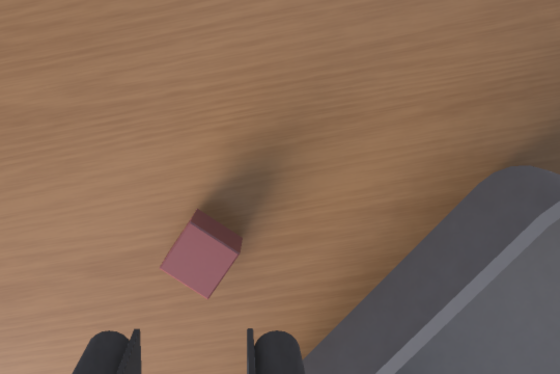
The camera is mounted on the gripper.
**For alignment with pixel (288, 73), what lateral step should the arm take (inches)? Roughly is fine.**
Laterally, pixel (288, 73) lies away from the gripper tips by 1 inch right.

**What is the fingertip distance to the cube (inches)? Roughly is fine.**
The gap between the jaw tips and the cube is about 3 inches.

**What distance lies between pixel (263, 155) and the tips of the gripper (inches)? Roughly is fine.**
Pixel (263, 155) is located 4 inches from the end effector's fingertips.

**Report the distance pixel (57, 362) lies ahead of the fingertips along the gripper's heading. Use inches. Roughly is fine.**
In the gripper's forward direction, the gap from the tips to pixel (57, 362) measures 4 inches.

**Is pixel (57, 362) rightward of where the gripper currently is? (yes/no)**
no

